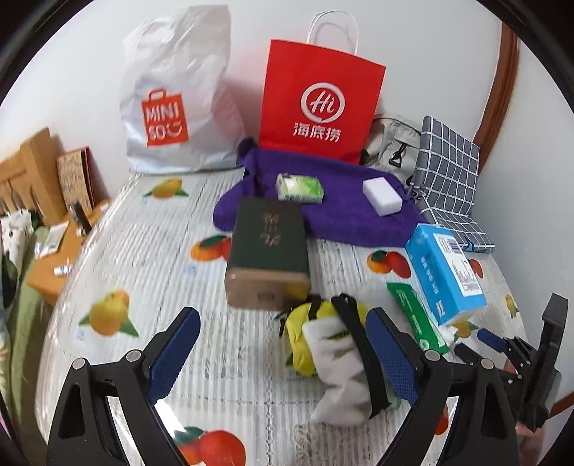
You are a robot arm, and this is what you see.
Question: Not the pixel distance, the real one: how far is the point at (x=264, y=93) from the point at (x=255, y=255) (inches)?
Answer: approximately 12.9 in

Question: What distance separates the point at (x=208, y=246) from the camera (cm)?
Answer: approximately 28.4 cm

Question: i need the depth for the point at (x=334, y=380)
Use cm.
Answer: approximately 15.8 cm

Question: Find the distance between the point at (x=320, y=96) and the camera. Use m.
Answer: approximately 0.341 m

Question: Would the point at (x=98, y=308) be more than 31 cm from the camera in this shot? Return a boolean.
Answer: false

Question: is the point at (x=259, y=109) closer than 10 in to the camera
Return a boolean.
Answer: false

